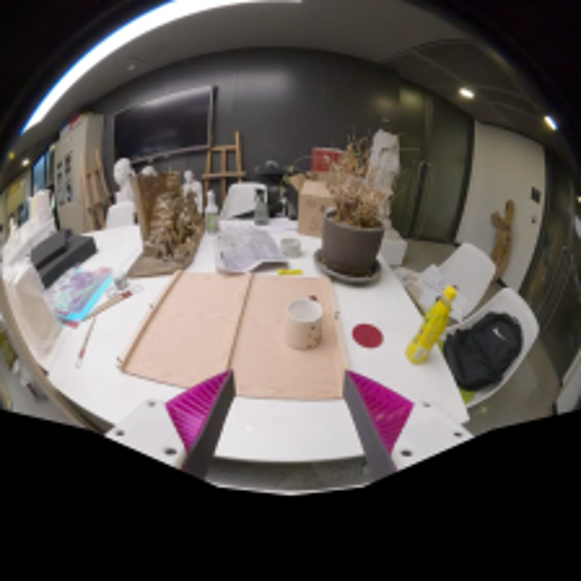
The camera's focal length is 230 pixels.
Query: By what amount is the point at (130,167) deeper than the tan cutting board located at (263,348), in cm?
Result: Something like 157.9cm.
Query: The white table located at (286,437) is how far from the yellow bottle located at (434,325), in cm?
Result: They're about 39.4cm apart.
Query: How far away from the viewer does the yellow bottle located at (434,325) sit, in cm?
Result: Its depth is about 43.5cm.
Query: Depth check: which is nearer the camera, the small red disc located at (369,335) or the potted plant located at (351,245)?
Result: Looks like the small red disc.
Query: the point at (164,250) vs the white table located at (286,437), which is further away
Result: The point at (164,250).
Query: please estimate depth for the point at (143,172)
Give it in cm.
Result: Its depth is about 209.2cm.
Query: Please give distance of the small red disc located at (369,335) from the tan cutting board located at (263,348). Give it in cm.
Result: Roughly 29.0cm.
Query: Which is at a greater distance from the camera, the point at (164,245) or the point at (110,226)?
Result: It would be the point at (110,226).
